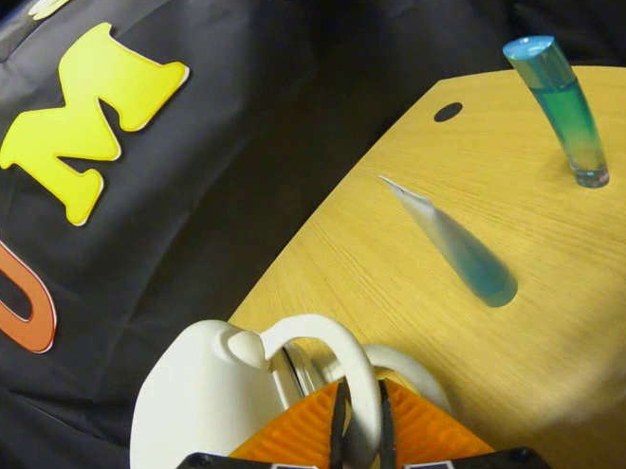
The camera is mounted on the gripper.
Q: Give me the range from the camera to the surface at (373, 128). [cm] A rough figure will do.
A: Its depth is about 51 cm.
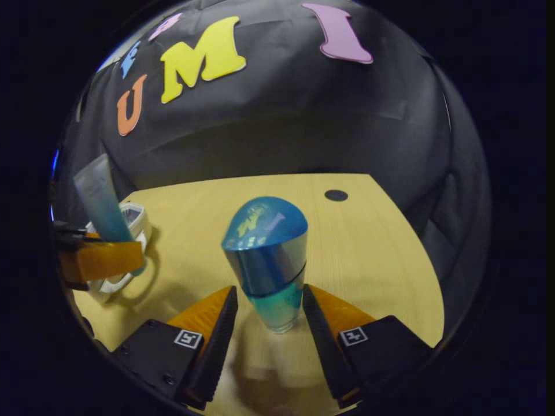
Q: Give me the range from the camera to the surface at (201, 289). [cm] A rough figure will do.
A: Its depth is about 24 cm.
